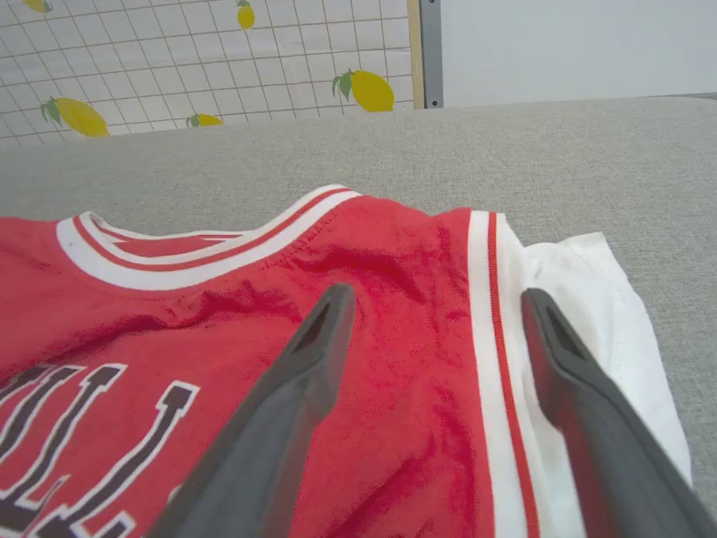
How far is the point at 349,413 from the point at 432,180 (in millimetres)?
162

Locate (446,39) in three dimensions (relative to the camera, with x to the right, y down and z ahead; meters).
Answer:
(0.193, -0.504, 0.900)

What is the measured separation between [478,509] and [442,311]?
70mm

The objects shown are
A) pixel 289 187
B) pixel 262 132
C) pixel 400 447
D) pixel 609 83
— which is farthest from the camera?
pixel 609 83

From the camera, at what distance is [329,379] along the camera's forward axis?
85mm

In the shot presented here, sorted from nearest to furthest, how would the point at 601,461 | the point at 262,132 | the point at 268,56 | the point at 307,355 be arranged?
1. the point at 601,461
2. the point at 307,355
3. the point at 262,132
4. the point at 268,56

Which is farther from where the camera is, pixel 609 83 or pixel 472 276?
pixel 609 83

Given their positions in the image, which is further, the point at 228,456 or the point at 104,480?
the point at 104,480

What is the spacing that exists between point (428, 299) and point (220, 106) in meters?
0.838

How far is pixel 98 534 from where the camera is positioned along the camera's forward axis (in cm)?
12.6

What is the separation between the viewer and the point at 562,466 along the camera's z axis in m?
0.125

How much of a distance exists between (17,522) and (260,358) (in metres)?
0.081

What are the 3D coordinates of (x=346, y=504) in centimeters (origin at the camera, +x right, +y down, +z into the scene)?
(-0.3, 6.3, 11.5)

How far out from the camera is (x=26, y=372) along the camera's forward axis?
0.583 feet

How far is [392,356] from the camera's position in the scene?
0.154m

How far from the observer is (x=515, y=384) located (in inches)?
5.42

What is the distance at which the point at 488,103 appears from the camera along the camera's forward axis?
976 millimetres

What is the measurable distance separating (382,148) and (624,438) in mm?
263

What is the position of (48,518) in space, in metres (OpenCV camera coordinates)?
(-0.088, 0.071, 0.132)

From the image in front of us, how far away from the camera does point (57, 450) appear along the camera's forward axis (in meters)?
0.150

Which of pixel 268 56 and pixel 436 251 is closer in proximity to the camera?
pixel 436 251

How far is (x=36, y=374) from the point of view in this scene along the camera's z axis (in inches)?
6.91

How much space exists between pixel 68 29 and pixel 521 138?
0.872m
